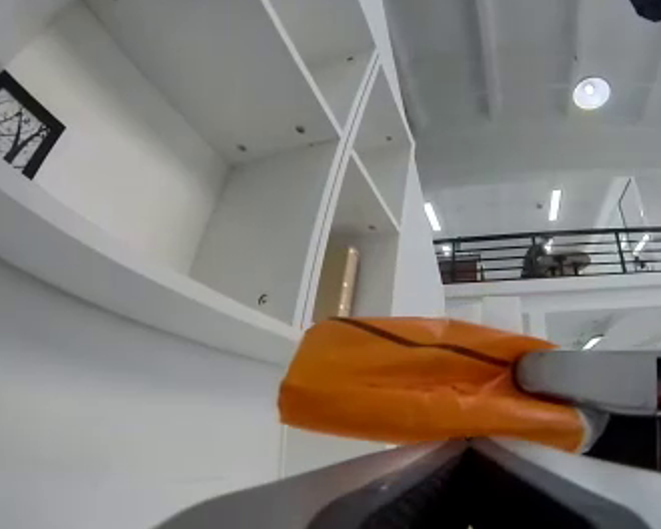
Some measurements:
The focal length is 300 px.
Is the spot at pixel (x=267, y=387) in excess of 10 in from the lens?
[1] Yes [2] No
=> 1
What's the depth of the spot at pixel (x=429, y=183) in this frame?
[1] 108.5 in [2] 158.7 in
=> 2
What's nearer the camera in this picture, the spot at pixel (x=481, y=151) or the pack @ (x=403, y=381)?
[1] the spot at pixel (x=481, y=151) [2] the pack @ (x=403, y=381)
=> 2
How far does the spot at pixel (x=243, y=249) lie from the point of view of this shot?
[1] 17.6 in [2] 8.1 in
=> 1
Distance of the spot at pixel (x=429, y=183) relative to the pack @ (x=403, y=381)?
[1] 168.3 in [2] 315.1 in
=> 1
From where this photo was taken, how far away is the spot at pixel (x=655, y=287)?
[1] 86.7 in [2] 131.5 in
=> 1
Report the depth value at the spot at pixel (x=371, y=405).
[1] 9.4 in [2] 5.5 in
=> 2
